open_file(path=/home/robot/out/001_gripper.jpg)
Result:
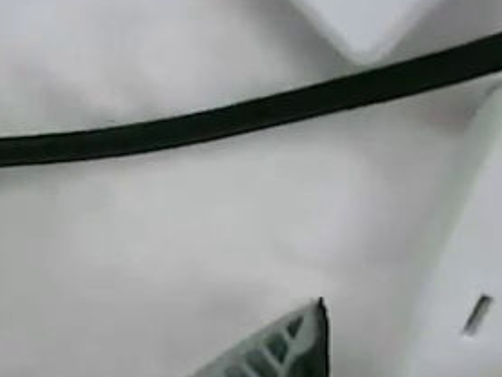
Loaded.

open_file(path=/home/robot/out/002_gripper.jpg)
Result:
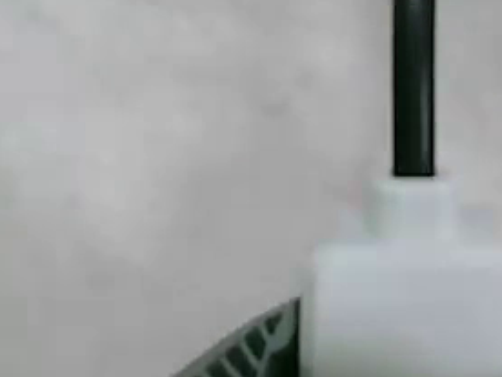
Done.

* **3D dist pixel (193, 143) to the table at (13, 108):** 2.8 cm
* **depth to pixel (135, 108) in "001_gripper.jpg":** 13.1 cm
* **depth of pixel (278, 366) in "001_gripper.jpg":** 11.4 cm
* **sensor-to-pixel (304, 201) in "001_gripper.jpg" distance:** 13.2 cm
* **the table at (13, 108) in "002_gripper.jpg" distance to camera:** 13.3 cm
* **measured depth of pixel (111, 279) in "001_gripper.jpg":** 14.3 cm
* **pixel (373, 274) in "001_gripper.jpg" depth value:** 13.5 cm
